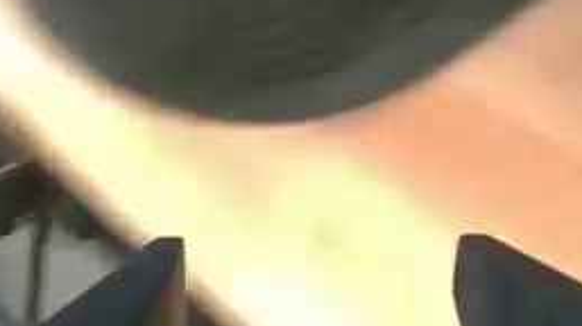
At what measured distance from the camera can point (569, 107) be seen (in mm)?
134

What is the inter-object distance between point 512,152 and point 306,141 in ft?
0.169

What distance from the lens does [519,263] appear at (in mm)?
95

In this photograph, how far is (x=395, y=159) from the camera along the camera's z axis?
0.531 feet

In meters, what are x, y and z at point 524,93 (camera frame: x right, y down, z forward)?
(0.043, -0.013, 0.139)

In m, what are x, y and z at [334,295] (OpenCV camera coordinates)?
(0.011, 0.033, 0.185)

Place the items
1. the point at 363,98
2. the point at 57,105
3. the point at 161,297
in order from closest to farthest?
the point at 161,297, the point at 363,98, the point at 57,105

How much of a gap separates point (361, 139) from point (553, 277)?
3.11 inches

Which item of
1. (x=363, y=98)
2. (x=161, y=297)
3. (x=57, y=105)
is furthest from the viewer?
(x=57, y=105)

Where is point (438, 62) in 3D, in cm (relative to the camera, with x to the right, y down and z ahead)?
(2.8, -2.0, 14.5)

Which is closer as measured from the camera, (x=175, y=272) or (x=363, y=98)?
(x=175, y=272)

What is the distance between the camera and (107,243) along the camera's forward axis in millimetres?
244

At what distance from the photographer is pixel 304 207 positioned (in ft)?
0.602

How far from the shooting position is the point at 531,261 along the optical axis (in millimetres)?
97

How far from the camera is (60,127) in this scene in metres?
0.246

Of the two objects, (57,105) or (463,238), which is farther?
(57,105)

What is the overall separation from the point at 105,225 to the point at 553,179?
0.496 feet

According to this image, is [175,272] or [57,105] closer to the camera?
[175,272]

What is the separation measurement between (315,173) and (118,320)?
0.105m

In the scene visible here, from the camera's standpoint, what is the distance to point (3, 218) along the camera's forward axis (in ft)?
0.775

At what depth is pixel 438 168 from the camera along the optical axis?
0.155 meters

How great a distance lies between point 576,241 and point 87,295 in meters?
0.095

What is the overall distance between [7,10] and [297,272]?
0.139m
